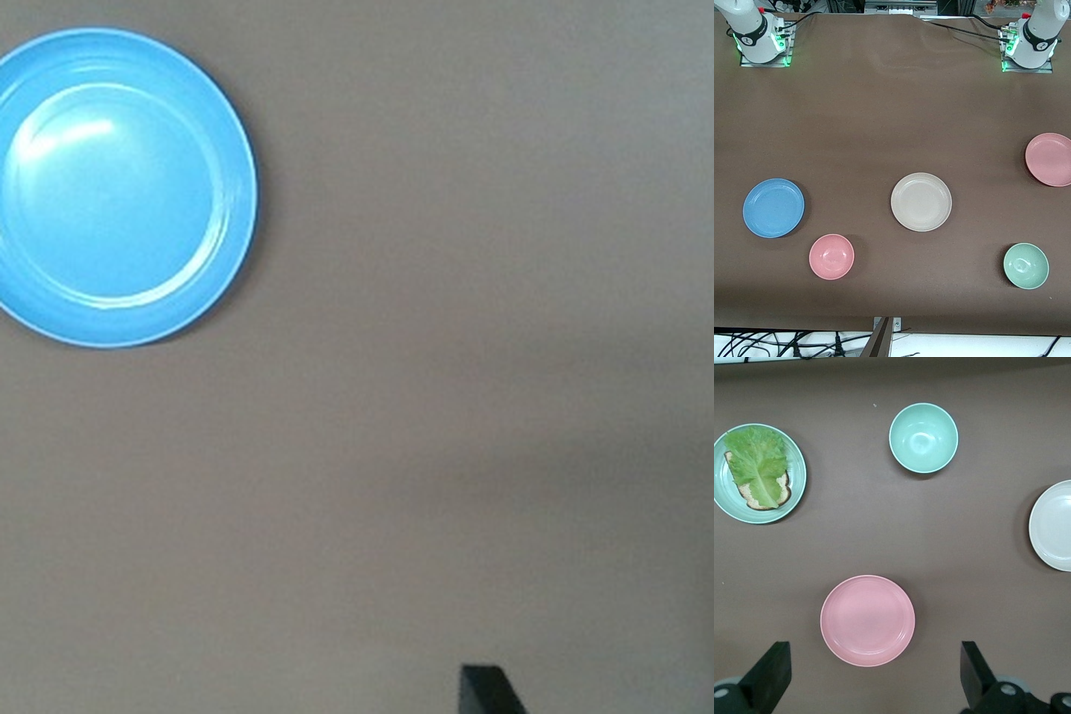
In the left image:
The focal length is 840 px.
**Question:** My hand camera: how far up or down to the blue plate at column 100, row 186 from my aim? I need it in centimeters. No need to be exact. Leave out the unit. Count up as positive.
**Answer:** 14

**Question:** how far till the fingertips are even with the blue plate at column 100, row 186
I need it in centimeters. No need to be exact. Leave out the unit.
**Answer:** 40

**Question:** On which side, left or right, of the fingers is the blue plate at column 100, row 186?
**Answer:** left

